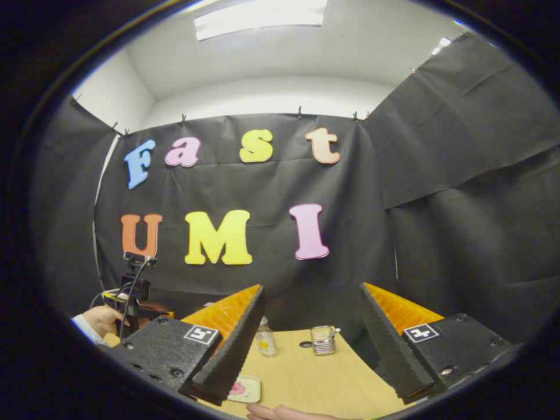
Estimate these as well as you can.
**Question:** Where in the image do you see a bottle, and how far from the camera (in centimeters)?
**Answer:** [266, 341], 45.3 centimeters

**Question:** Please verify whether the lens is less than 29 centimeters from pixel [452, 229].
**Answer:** No.

